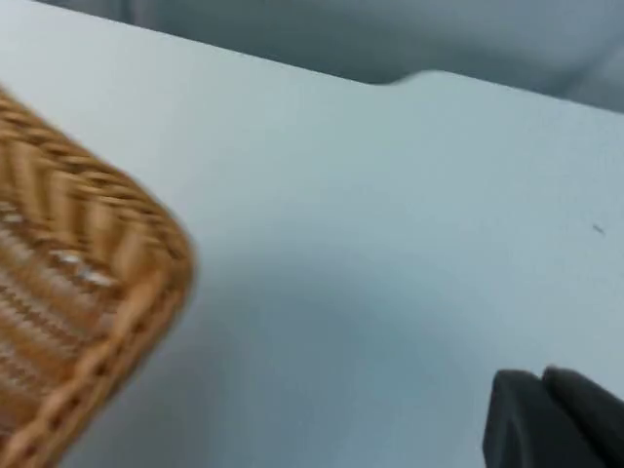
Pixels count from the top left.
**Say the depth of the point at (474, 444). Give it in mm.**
407 mm

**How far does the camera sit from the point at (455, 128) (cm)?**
49.2 cm

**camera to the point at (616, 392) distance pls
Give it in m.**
0.432 m

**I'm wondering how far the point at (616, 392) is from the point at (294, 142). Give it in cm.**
30.1 cm

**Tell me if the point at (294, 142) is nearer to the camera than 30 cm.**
no

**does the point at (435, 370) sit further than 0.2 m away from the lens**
yes

